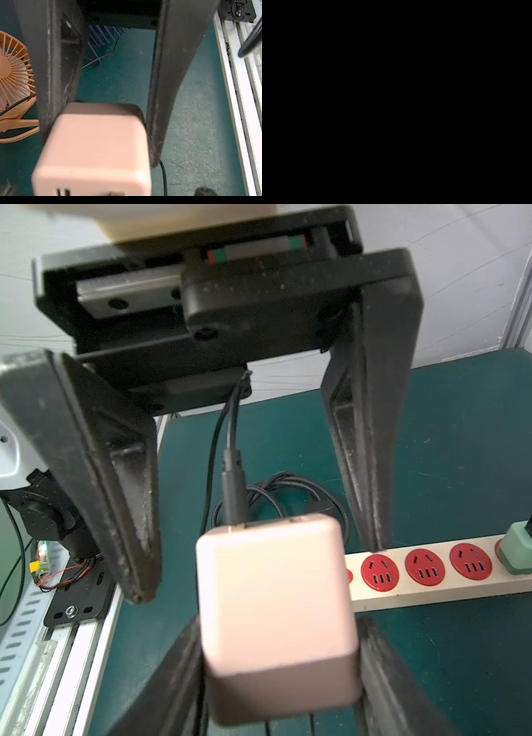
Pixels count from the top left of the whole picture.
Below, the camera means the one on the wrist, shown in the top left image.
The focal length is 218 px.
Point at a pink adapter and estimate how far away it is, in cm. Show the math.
Location: (95, 157)
Edge pixels: (37, 164), (150, 169)
Span in the image = sqrt((150 - 37)^2 + (169 - 164)^2) = 113 px
Actual span ≈ 3.9 cm
Depth = focal length * actual span / span in the image = 218 * 3.9 / 113 = 7.5 cm
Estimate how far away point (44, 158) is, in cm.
7.8
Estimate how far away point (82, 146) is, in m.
0.081
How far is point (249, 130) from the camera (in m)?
0.343
